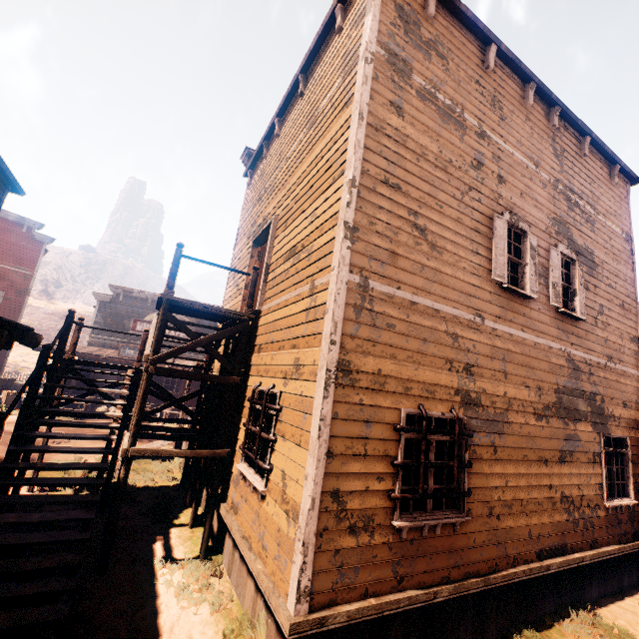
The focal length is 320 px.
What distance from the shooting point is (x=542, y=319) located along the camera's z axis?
669 cm

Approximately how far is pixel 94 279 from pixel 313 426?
91985 millimetres

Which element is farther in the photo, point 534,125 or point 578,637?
point 534,125

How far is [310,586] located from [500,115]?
9.06 meters

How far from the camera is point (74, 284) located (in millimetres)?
72062

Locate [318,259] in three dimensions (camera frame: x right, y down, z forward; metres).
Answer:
(-0.02, -0.94, 5.00)

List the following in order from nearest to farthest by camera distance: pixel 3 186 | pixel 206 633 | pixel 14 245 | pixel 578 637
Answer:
pixel 206 633, pixel 578 637, pixel 3 186, pixel 14 245

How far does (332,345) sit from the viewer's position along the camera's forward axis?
4125 millimetres

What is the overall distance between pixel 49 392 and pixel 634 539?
44.2ft

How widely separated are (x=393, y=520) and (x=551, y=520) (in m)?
3.88

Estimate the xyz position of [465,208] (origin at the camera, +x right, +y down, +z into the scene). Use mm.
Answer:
(2702, -2057, 5902)

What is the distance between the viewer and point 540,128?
304 inches

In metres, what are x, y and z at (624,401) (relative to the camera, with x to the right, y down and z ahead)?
(7.72, 2.08, 8.09)

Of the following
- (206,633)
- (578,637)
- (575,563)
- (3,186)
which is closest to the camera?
(206,633)

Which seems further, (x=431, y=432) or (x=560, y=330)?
(x=560, y=330)

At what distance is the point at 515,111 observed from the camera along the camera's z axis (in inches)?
285

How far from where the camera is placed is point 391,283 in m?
4.80

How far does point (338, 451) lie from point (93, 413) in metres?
5.58

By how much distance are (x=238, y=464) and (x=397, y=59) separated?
7770 millimetres

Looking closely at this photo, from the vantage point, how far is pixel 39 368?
6332 millimetres

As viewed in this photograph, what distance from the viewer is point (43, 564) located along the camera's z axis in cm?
447

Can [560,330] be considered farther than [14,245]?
No

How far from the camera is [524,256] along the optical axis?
6664 mm
